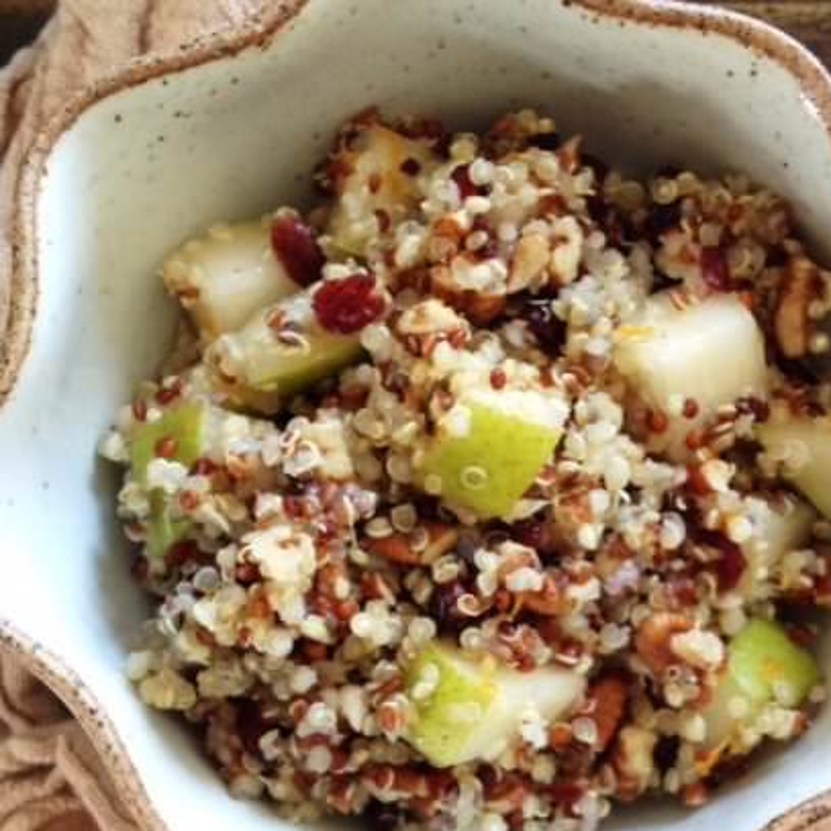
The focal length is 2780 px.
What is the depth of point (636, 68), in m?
0.416
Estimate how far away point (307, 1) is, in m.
0.405
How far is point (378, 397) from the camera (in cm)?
40.2
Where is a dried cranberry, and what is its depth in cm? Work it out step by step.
Pixel: (348, 303)
Opposite edges: (315, 309), (384, 297)
Size in the image = √((384 − 315)² + (309 − 297)²) = 70 px
Real size ≈ 1.0 cm
Distance from the camera = focal length × real size ÷ size in the image = 2780 × 1.0 ÷ 70 = 39.7 cm
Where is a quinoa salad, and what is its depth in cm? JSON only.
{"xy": [493, 484], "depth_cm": 39.5}
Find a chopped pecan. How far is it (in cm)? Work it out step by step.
Pixel: (409, 550)
Opposite edges: (372, 552), (454, 538)
Size in the image = √((454 − 372)² + (552 − 538)²) = 83 px
Real size ≈ 1.2 cm
Distance from the camera = focal length × real size ÷ size in the image = 2780 × 1.2 ÷ 83 = 40.2 cm
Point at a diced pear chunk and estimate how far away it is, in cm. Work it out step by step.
Pixel: (480, 703)
Opposite edges: (413, 713), (582, 691)
Size in the image = √((582 − 413)² + (713 − 691)²) = 170 px
Real size ≈ 2.4 cm
Distance from the camera = focal length × real size ÷ size in the image = 2780 × 2.4 ÷ 170 = 39.2 cm
